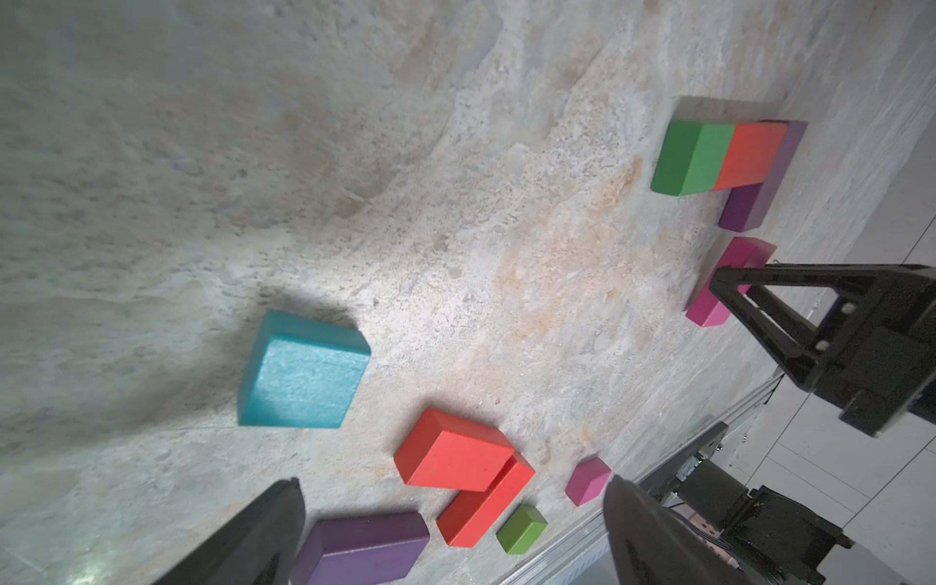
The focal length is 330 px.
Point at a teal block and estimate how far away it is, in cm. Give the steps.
Pixel: (303, 372)
Endpoints: (291, 427), (317, 321)
Apparent size = √((317 − 291)² + (427 − 321)²) = 109 px
Real size ≈ 3.1 cm
Depth = focal length × real size ÷ apparent size = 330 × 3.1 ÷ 109 = 9.4 cm
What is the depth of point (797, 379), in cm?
19.0
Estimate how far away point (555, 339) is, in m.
0.179
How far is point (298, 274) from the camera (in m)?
0.096
